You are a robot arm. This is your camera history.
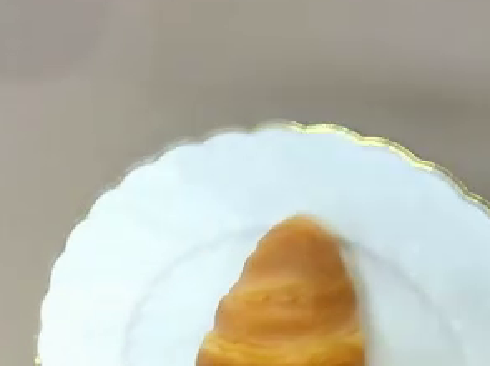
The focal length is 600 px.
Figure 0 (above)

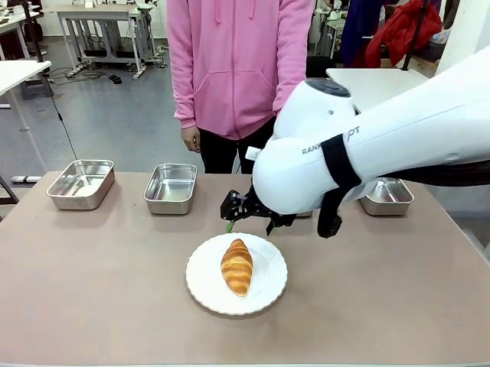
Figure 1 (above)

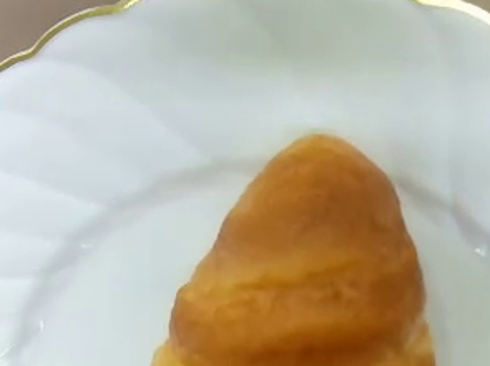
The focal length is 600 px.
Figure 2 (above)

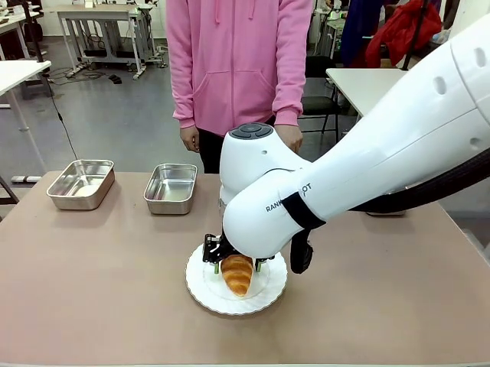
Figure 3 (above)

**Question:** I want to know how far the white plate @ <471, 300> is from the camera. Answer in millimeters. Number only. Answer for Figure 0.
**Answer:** 188

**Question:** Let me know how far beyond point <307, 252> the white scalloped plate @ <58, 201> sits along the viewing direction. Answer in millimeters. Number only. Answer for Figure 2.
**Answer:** 22

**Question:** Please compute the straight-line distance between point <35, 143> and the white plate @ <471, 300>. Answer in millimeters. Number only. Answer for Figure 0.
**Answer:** 188

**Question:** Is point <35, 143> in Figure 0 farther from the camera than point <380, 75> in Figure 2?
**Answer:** yep

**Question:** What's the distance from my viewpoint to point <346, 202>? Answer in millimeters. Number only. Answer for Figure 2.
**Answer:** 100

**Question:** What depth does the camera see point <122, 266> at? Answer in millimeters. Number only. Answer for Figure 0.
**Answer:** 229

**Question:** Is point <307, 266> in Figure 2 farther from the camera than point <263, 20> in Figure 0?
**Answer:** nope

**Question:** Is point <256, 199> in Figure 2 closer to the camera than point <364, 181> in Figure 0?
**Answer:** yep

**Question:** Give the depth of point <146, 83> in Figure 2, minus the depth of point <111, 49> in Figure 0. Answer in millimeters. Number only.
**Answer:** -124

